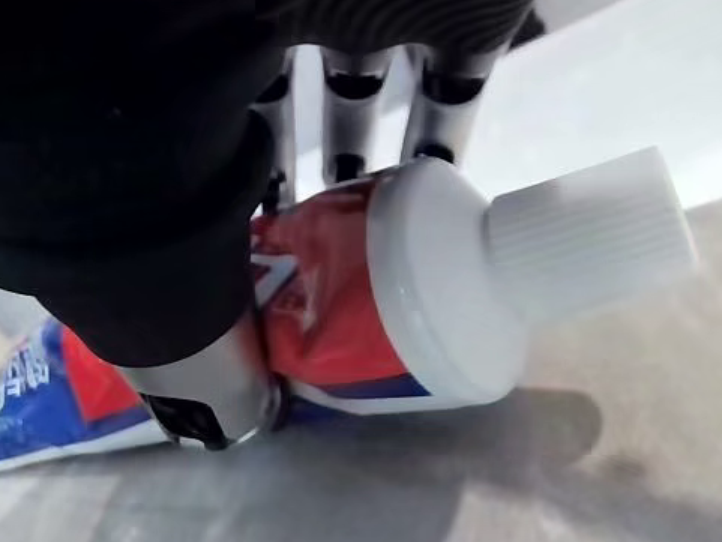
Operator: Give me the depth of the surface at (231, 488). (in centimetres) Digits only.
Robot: 9.7
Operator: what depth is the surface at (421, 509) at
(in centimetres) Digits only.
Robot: 8.1
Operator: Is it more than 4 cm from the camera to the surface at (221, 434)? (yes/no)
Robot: Yes.
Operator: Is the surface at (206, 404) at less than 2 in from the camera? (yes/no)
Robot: No.
